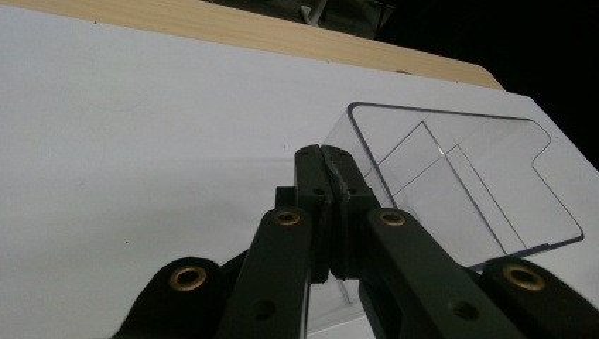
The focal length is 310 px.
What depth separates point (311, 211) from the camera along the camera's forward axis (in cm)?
8.4

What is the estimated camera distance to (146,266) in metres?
0.15

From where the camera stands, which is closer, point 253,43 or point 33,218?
point 33,218

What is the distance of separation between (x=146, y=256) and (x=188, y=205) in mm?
34

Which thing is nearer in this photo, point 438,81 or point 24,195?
point 24,195

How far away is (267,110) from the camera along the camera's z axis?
0.24m

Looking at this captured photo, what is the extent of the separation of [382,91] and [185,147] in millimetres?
211

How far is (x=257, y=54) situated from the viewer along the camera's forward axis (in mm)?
272

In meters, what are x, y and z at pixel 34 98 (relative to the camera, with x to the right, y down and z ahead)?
(-0.152, -0.041, 0.174)

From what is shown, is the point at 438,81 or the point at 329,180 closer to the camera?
the point at 329,180

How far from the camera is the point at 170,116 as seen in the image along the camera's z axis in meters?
0.20

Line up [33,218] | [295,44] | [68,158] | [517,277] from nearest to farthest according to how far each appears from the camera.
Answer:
[517,277]
[33,218]
[68,158]
[295,44]

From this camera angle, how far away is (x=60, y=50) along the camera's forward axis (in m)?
0.20

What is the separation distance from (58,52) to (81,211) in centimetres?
11.7

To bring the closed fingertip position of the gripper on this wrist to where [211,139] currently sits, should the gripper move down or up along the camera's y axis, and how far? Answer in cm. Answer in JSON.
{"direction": "up", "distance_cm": 2.2}

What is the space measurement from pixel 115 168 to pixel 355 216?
14.6 centimetres

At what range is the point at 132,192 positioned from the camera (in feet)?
0.54

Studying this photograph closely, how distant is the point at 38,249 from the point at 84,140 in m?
0.06

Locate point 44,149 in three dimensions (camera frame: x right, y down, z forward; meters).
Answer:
(-0.135, -0.011, 0.160)

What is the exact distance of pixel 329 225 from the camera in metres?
0.09

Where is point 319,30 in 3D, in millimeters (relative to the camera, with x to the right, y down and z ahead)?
(26, -176, 386)

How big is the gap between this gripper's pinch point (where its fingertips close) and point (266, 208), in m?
0.09

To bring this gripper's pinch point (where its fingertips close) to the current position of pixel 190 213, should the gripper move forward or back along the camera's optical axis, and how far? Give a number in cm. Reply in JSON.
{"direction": "forward", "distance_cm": 5.8}

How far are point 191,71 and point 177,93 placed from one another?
2.8cm

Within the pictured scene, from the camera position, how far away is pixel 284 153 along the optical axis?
22.2 cm

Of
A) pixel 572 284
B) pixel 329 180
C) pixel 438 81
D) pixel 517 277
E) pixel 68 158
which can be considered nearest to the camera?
pixel 517 277

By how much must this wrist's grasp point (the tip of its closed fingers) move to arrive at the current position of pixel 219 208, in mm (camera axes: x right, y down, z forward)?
(-56, 21, 67)
